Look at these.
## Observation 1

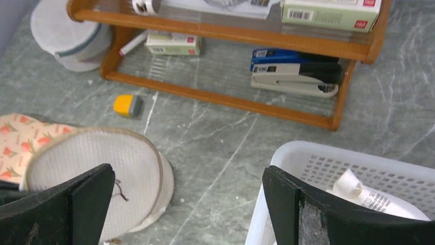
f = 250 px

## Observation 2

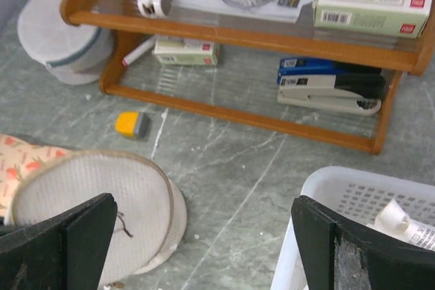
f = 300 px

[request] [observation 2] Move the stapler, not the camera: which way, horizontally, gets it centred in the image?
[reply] Left
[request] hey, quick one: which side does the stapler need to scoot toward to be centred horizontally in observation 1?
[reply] Left
